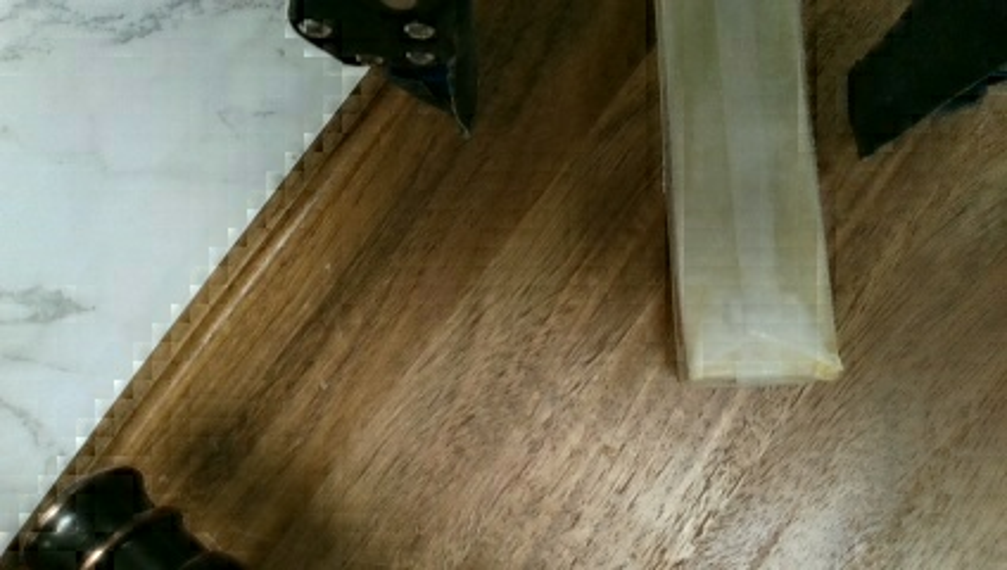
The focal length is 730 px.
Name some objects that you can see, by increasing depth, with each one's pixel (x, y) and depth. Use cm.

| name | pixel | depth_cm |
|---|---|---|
| dark glossy turned post | [105, 521] | 13.9 |
| long pale yellow box | [754, 305] | 16.6 |

